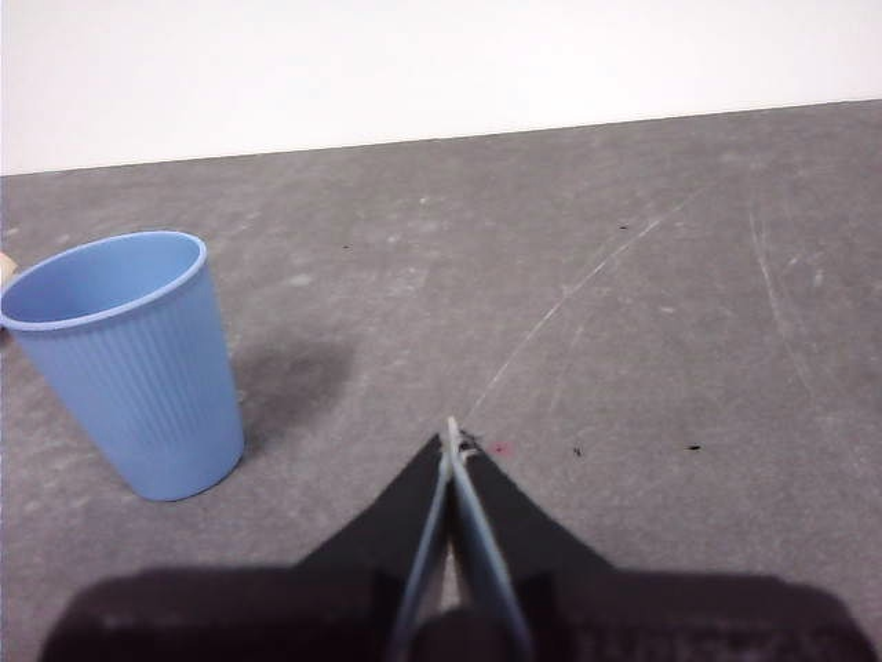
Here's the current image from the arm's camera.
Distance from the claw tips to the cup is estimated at 167 millimeters.
